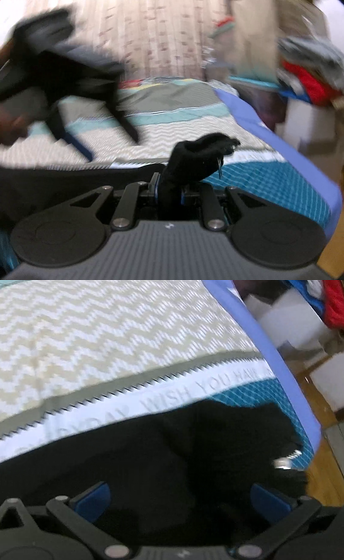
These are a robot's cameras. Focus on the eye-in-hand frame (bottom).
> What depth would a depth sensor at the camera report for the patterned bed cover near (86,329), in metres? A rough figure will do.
Approximately 0.28 m.
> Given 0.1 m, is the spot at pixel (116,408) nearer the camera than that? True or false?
False.
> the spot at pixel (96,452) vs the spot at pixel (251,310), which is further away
The spot at pixel (251,310).
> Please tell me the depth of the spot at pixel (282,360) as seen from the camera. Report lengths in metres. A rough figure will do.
Approximately 0.43 m.
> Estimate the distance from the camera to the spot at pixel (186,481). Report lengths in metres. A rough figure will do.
Approximately 0.22 m.
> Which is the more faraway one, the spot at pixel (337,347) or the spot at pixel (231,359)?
The spot at pixel (337,347).
